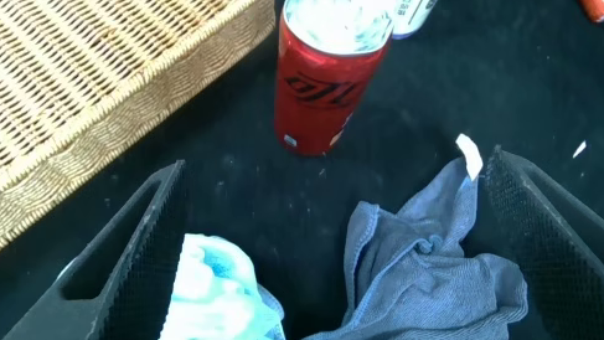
- the depth at point (350, 256) (centimeters)? A rough figure will do.
- Approximately 28 centimeters.
- How far off is point (106, 266) from whoever took this picture (centimeters)? A rough figure will do.
- Approximately 8 centimeters.
- What's the camera's distance to point (531, 181) (centimeters)? A rough figure will do.
- Approximately 10 centimeters.
- Measured from the camera, is point (495, 75) farther than point (150, 104)? (yes/no)
- Yes.
- the depth at point (581, 3) (centimeters)? A rough figure will do.
- Approximately 40 centimeters.
- Estimate the distance that separates point (106, 266) and point (581, 3). (Unit: centimeters) A rough figure will do.
- Approximately 49 centimeters.
- What's the depth of point (509, 138) in this frame (centimeters)? A rough figure will do.
- Approximately 35 centimeters.
- Next, the distance between point (350, 256) and point (495, 75). (Unit: centimeters) A rough figure will do.
- Approximately 22 centimeters.
